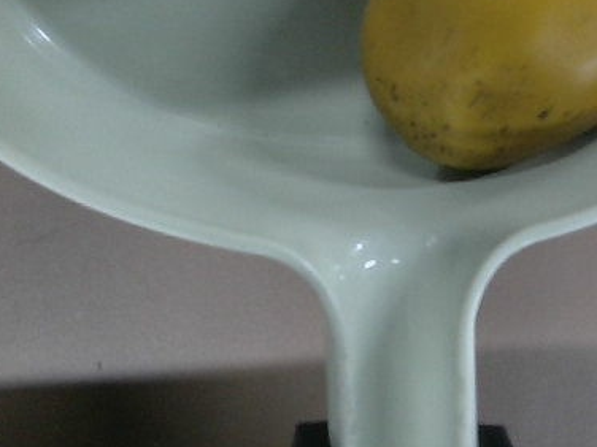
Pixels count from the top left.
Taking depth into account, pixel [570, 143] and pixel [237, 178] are 8 centimetres apart.
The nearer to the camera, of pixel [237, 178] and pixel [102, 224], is pixel [237, 178].
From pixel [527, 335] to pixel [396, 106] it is 10 centimetres.
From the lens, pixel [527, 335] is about 23 centimetres away.
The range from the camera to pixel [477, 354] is 23 centimetres.
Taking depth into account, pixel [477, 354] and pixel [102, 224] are 12 centimetres apart.
